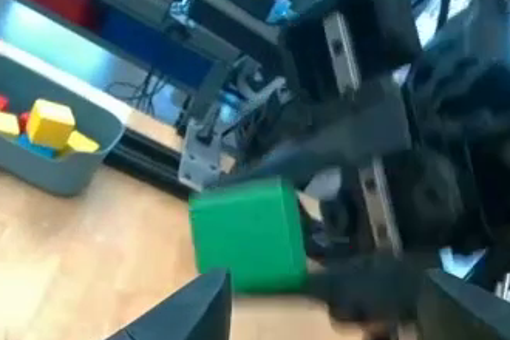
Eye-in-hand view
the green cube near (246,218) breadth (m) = 0.034
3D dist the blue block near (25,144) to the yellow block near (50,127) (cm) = 2.7
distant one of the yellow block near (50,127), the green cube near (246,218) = yellow block
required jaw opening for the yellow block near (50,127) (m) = 0.038
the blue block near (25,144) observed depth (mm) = 443
